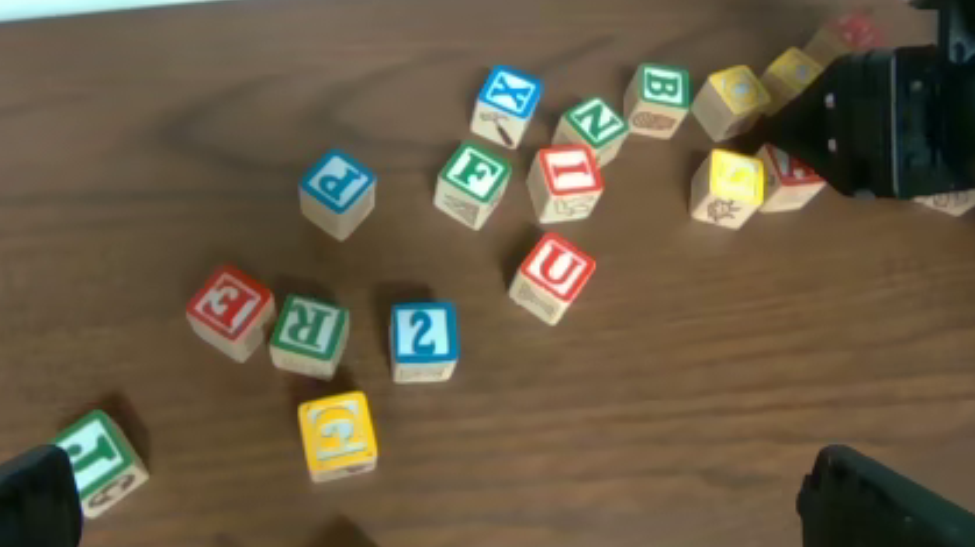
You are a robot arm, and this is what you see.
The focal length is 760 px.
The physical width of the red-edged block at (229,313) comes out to 0.04 metres.
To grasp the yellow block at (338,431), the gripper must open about 0.03 metres.
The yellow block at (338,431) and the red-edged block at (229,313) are 0.08 metres apart.
